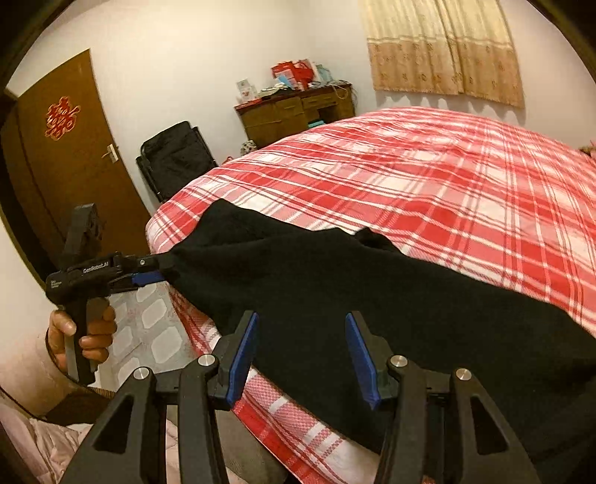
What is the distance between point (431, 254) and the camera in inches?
7.78

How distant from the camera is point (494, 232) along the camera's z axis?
0.19 metres

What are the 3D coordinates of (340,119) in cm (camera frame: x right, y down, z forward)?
(42.3, -142.7, 206.6)

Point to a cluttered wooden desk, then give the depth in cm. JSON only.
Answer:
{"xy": [294, 112], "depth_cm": 167.7}

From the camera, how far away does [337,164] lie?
1.384 ft

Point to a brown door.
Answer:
(70, 156)

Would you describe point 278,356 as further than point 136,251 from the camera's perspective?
No

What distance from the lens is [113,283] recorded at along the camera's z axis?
228mm

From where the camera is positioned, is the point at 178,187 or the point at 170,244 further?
the point at 178,187

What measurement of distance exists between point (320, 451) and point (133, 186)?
6.418 ft

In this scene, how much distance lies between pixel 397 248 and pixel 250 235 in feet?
0.54

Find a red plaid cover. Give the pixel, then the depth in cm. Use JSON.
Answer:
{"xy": [428, 178], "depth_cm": 31.1}

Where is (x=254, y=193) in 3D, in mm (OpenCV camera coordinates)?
(-79, -107, 382)

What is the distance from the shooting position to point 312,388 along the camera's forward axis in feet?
0.47

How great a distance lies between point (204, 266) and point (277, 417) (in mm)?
172

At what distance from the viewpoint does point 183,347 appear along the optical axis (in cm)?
91.1

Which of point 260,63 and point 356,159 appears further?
point 260,63

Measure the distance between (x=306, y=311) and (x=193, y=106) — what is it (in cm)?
219.9

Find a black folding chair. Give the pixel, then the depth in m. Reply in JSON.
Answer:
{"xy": [175, 156], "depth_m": 1.552}

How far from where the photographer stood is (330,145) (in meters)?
0.52

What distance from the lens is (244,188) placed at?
0.40 metres
